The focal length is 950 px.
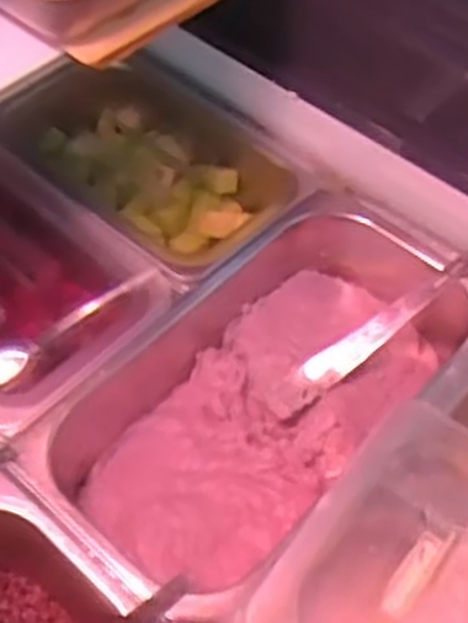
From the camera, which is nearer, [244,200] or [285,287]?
[285,287]

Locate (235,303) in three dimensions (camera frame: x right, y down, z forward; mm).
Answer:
(1, -7, 730)

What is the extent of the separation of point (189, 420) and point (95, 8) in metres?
0.290

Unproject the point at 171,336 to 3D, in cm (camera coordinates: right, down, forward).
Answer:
(-4.6, 1.8, 70.8)

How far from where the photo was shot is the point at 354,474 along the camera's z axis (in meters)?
0.571

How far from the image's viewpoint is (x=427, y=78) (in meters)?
0.693

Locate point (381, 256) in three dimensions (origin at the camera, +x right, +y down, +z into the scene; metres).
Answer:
(0.115, -0.044, 0.749)

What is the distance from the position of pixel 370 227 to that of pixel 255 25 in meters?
0.177

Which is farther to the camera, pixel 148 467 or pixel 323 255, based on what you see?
pixel 323 255

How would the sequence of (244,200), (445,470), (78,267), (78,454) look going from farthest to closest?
(244,200) → (78,267) → (78,454) → (445,470)

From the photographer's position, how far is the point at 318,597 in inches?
21.15

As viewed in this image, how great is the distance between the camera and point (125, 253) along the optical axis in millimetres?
681

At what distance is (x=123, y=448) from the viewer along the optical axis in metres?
0.667

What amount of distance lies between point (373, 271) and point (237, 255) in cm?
13.0

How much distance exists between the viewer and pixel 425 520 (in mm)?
578

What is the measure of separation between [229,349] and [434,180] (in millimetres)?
195

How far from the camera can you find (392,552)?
0.573 meters

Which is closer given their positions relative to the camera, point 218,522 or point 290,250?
point 218,522

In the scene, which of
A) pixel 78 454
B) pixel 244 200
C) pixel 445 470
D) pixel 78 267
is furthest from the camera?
pixel 244 200

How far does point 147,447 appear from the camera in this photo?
66.7cm

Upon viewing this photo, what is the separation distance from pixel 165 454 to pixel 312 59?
1.025ft

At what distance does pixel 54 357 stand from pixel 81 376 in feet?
0.078

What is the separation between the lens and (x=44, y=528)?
56.2 centimetres
